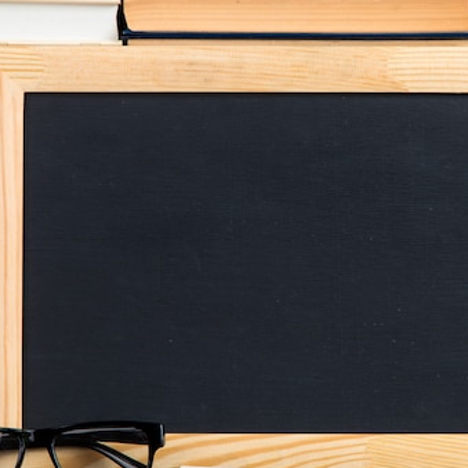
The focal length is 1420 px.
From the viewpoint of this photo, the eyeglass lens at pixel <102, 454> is 79 cm away.
